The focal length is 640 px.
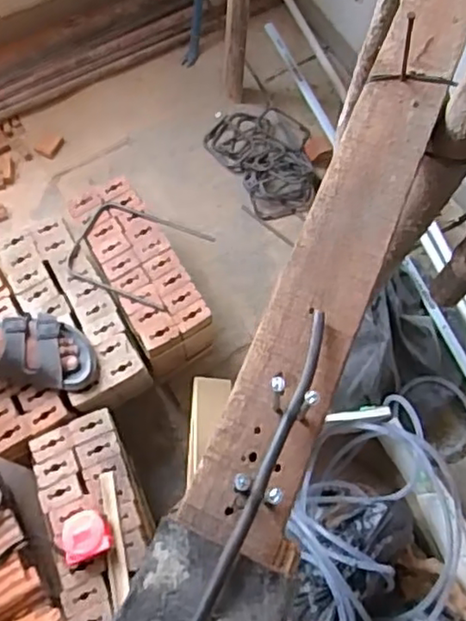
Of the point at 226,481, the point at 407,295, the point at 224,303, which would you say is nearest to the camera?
the point at 226,481

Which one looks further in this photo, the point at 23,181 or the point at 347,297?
the point at 23,181

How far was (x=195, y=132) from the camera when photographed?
1.532 metres

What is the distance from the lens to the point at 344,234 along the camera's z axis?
418 millimetres

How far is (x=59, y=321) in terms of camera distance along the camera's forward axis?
112.2 centimetres

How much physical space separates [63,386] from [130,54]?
93.6cm

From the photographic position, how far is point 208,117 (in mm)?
1545

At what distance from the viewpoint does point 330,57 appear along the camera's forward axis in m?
1.617

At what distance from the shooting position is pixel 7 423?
1.091 m

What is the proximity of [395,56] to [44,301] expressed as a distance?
856 mm

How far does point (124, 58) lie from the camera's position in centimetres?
158.3

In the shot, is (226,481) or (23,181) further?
(23,181)

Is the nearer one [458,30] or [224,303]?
[458,30]

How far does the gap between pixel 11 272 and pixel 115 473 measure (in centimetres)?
40.6

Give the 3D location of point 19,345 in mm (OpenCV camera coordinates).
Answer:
(-342, 46, 1065)

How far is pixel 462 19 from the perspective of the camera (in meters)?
0.456

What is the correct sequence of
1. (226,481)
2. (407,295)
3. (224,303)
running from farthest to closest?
(224,303)
(407,295)
(226,481)

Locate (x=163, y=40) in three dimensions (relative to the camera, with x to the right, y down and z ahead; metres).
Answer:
(-0.182, -0.719, 1.602)

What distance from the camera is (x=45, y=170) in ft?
4.916

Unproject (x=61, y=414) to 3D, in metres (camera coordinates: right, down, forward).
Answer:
(-0.279, 0.160, 1.098)

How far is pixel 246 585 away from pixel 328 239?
20.8 centimetres

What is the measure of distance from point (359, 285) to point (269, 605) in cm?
18.6

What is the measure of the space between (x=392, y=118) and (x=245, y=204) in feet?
3.370
